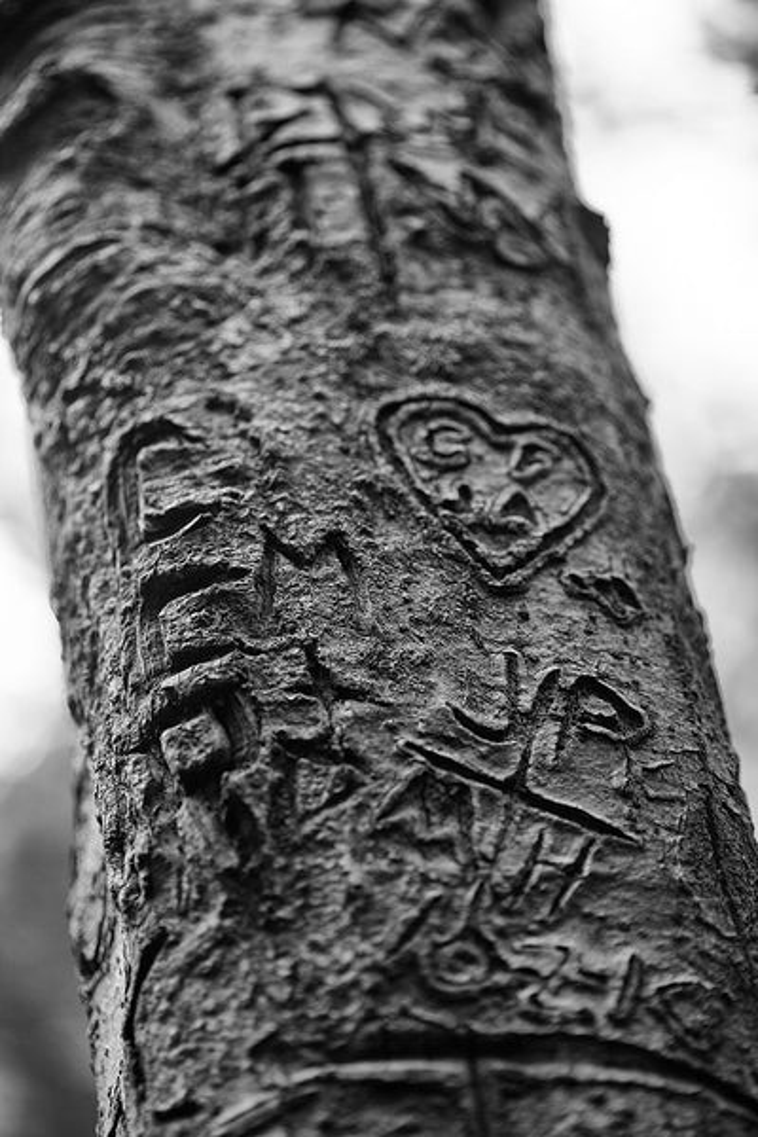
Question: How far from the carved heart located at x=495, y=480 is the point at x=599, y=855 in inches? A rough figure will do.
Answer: ~7 inches.

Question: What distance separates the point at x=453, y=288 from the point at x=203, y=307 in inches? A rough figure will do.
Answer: ~4 inches.

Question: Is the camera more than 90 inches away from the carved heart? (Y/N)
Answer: N.

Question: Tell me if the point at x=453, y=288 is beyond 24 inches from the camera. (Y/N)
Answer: Y.

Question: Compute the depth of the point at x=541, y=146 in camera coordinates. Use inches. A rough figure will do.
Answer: ~49 inches.

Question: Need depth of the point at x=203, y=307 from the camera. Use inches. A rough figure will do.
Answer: ~43 inches.

